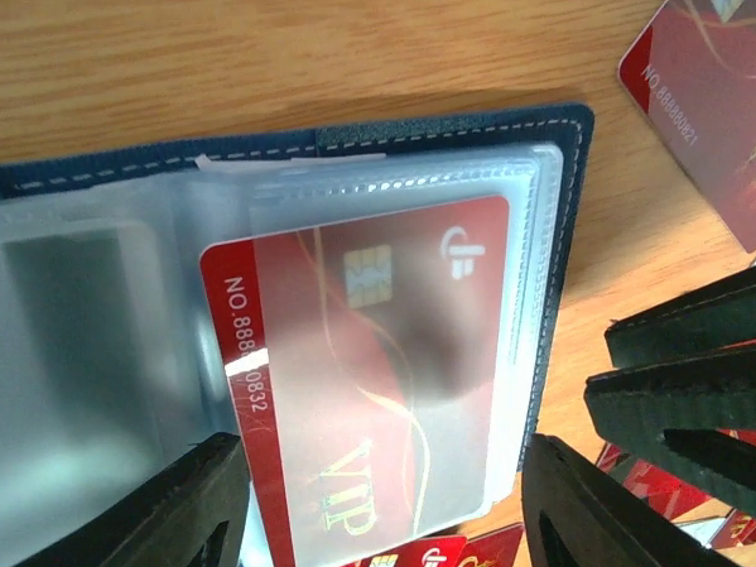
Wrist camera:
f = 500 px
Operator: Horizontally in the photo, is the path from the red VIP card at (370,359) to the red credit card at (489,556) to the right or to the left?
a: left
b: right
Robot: b
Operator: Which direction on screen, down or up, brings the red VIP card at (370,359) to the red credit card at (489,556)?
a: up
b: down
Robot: b
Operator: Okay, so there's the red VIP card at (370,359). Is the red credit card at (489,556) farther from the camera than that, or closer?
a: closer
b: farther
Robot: b
